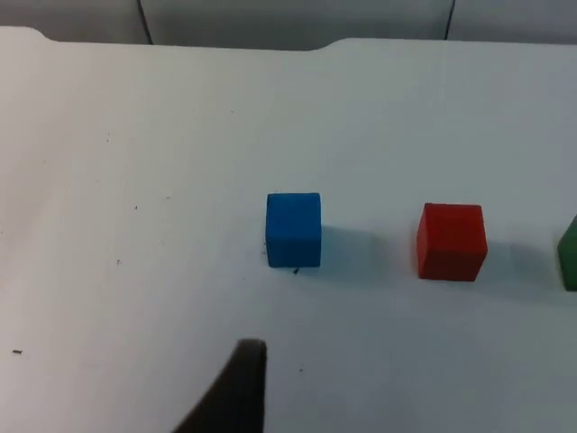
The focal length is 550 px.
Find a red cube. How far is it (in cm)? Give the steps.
Pixel: (451, 241)
Opposite edges: (452, 204), (452, 280)
Size in pixels = 280 - 204 = 76 px
Actual size ≈ 6.9 cm
Distance from the camera = focal length * actual size / size in pixels = 550 * 6.9 / 76 = 49.9 cm
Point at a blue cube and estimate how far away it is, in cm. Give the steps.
Pixel: (293, 229)
Opposite edges: (293, 193), (293, 267)
Size in pixels = 267 - 193 = 74 px
Actual size ≈ 6.8 cm
Distance from the camera = focal length * actual size / size in pixels = 550 * 6.8 / 74 = 50.5 cm
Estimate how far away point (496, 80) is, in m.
0.65
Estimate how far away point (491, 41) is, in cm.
72.0
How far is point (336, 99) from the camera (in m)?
0.64
